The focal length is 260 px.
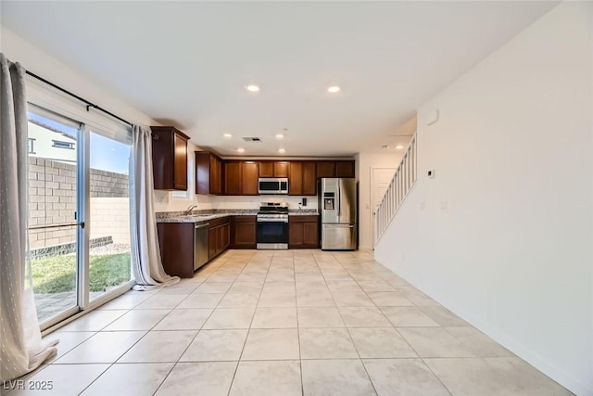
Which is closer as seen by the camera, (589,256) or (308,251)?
(589,256)

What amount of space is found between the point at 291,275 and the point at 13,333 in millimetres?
3084

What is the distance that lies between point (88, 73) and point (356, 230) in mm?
5655

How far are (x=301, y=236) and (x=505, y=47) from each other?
5.29m

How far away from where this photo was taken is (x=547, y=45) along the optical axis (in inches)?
71.7

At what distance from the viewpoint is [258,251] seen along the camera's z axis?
21.0 feet

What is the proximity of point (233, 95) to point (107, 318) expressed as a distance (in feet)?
8.96

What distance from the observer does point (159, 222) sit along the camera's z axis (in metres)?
4.08

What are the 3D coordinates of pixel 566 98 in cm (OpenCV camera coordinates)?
(174, -64, 170)

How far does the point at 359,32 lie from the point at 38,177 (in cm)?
298

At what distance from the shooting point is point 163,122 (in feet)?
13.7

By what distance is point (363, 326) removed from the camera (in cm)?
247

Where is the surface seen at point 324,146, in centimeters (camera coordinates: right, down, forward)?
(62, -114, 579)

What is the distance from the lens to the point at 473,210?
251 centimetres

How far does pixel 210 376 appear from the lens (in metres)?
1.77

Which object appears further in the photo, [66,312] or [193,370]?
[66,312]

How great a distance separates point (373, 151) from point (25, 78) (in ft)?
19.5

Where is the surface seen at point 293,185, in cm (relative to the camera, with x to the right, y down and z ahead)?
(-9, -32, 696)

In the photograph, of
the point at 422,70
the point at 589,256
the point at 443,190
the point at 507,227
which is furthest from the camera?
the point at 443,190

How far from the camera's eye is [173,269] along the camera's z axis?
4.14 m

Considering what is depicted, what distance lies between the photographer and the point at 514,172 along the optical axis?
6.75 feet

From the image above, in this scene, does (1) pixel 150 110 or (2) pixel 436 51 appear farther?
(1) pixel 150 110

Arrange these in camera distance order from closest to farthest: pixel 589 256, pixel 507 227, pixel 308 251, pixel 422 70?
pixel 589 256
pixel 507 227
pixel 422 70
pixel 308 251
